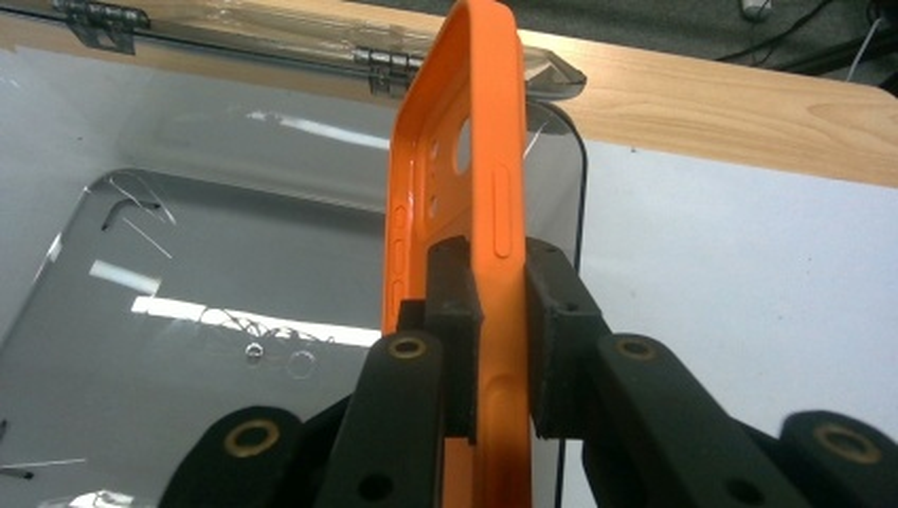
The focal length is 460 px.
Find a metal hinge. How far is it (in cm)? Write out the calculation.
Location: (394, 66)
Edges: (383, 93), (389, 51)
Apparent span = √((389 − 383)² + (93 − 51)²) = 42 px
True span ≈ 1.3 cm
Depth = focal length × true span ÷ apparent span = 460 × 1.3 ÷ 42 = 14.2 cm
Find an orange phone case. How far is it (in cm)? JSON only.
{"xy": [483, 100], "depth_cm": 9.9}
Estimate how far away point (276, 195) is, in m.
0.240
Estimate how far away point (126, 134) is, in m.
0.249
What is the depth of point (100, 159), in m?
0.242
